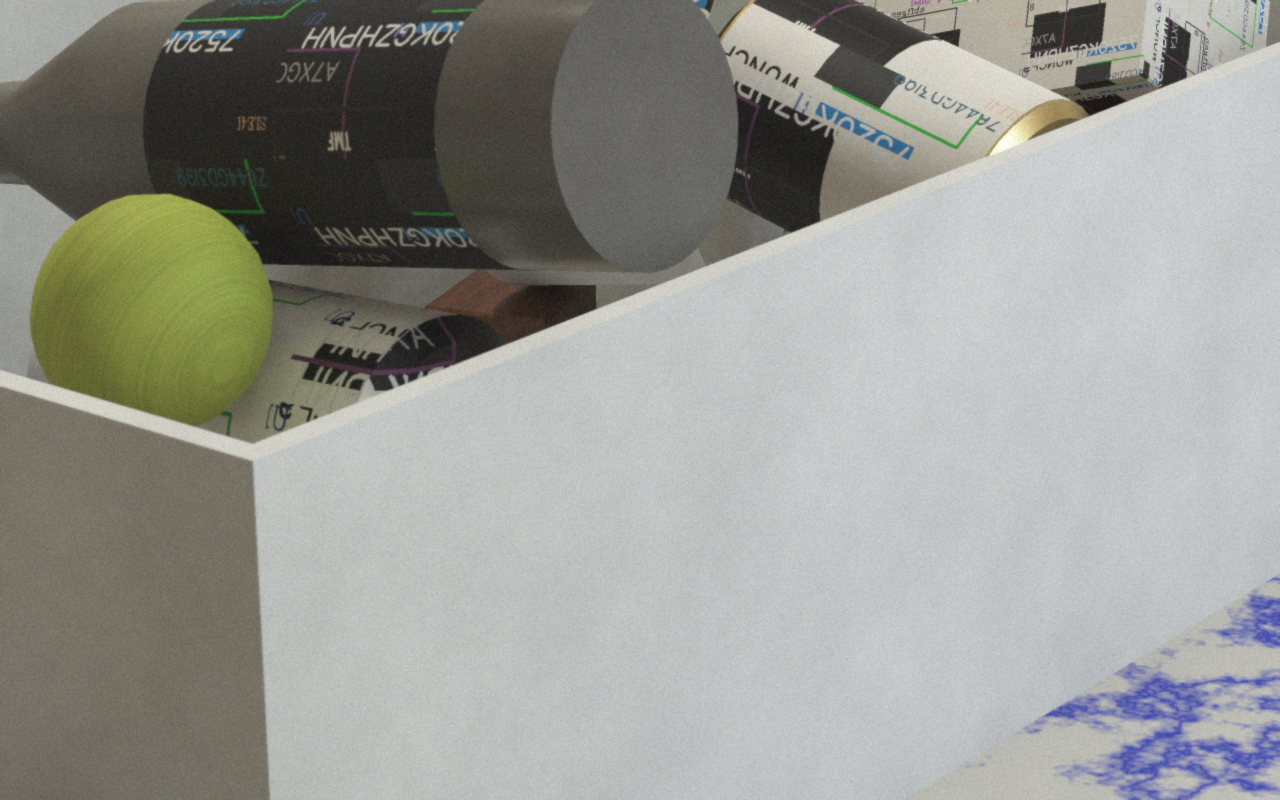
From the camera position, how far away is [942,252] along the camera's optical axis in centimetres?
96.3

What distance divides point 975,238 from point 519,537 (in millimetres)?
187

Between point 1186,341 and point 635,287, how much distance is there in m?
0.386

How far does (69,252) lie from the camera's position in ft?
3.152

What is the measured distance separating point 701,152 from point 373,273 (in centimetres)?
42.9

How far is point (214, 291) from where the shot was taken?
95.7 centimetres

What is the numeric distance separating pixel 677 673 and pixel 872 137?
24.9cm

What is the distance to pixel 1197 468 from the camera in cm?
109.6

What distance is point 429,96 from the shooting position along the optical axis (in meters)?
0.953

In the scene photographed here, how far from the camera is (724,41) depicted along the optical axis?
1.133m

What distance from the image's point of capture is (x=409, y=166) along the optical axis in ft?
3.148

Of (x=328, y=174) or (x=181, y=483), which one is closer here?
(x=181, y=483)

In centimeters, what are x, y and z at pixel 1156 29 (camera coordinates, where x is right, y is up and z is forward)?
(16.1, 11.5, 114.9)

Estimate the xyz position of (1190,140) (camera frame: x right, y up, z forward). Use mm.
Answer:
(157, 74, 1053)

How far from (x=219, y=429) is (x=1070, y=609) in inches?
9.78

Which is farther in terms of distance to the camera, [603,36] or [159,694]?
[603,36]

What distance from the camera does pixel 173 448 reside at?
78.7 centimetres

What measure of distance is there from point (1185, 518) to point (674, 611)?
0.816 feet

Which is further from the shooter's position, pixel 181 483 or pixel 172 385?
pixel 172 385

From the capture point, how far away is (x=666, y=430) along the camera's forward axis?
884 mm

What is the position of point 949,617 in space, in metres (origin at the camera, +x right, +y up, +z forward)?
(0.084, -0.059, 1.003)
